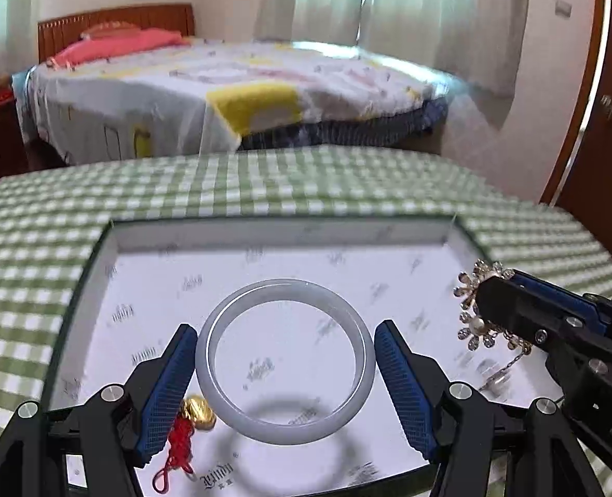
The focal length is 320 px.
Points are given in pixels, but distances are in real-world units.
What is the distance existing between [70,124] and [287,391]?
122.0 centimetres

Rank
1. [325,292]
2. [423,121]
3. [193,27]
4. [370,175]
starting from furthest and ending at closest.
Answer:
[193,27] > [423,121] > [370,175] > [325,292]

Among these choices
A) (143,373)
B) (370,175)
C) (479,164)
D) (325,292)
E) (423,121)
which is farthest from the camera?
(479,164)

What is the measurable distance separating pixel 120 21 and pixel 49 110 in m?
1.266

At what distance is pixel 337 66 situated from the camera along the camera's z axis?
107.2cm

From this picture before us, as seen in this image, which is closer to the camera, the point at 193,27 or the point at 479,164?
the point at 479,164

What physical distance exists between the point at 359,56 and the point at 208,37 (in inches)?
56.09

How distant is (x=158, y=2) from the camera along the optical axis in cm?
182.9

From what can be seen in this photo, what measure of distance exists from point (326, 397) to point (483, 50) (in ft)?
5.473

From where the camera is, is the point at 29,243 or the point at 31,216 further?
the point at 31,216

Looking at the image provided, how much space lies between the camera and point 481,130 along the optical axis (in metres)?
1.426

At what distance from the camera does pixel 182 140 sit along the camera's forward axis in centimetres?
51.6

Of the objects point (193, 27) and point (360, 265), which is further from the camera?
point (193, 27)

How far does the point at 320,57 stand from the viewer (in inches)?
50.06

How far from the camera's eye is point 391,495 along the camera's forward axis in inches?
5.20

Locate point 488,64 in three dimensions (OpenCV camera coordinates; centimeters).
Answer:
(90.5, -88.7, 116.9)

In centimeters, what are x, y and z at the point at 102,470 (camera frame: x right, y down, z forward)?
(-4.2, 4.7, 4.4)

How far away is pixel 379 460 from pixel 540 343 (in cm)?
11.4

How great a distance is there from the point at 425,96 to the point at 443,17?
1.534 ft

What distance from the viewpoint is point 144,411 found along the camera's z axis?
0.067 metres

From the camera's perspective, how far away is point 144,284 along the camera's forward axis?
227mm

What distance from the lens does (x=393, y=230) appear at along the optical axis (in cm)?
29.6

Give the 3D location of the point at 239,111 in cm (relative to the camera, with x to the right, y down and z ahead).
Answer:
(-11.3, -23.6, 50.5)
